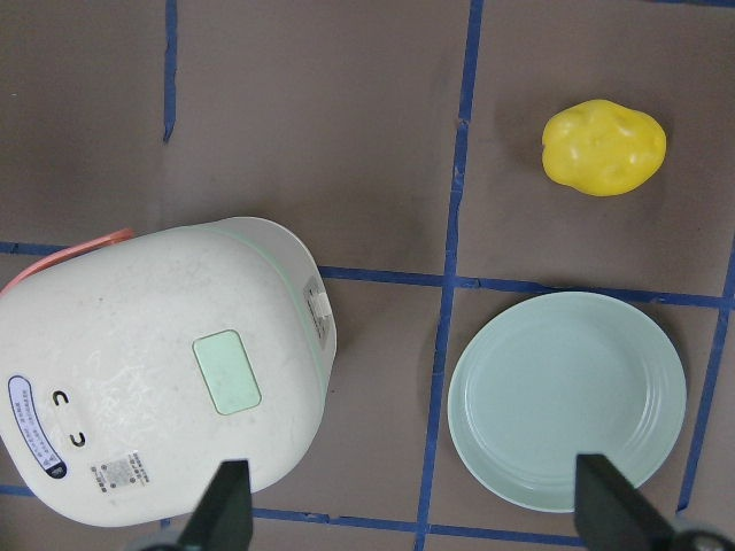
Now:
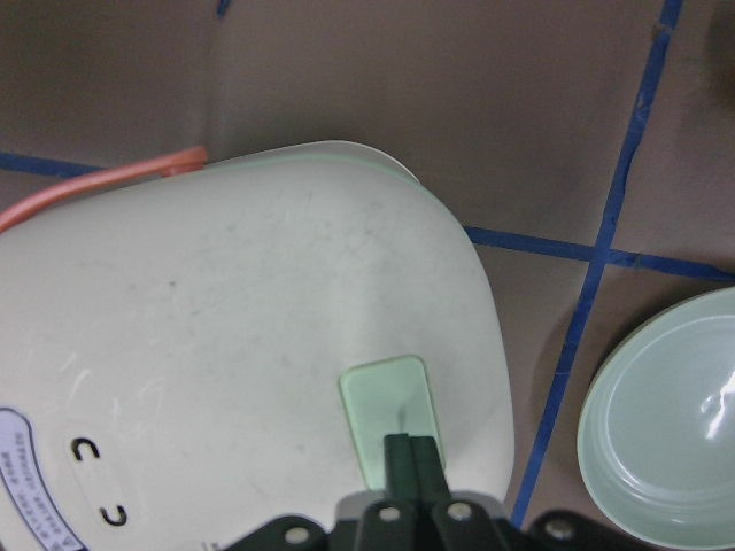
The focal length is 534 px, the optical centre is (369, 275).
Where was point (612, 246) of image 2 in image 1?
[456, 274]
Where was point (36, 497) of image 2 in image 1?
[34, 430]
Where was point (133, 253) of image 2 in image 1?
[81, 285]
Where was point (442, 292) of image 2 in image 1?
[243, 293]
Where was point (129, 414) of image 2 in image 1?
[82, 374]
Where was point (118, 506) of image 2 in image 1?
[80, 433]
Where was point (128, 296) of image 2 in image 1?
[78, 308]
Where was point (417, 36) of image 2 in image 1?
[296, 143]
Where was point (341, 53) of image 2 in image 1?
[247, 159]
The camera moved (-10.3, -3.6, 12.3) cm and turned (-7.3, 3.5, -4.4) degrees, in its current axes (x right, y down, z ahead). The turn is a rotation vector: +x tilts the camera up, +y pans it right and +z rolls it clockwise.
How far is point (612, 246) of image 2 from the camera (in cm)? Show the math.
In image 1: (456, 274)
Lens distortion: small
Without the rotation = (456, 274) rotated by (7.3, -3.5, 4.4) degrees = (426, 211)
Parallax in x = 426 - 612 = -186 px
Pixels from centre = 426 - 369 = 57 px
Depth = (focal length * move right - pixels from centre * move ahead) / parallax = (534 * (-10.3) - 57 * 12.3) / (-186) = (-5500.2 - 701.1) / (-186) = -6201.3 / (-186) = 33.3 cm
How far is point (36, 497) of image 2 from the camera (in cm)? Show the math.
In image 1: (34, 430)
Lens distortion: small
Without the rotation = (34, 430) rotated by (7.3, -3.5, 4.4) degrees = (-12, 336)
Parallax in y = 336 - 497 = -161 px
Pixels from centre = 336 - 275 = 61 px
Depth = (focal length * move down - pixels from centre * move ahead) / parallax = (534 * (-3.6) - 61 * 12.3) / (-161) = (-1922.4 - 750.3) / (-161) = -2672.7 / (-161) = 16.6 cm
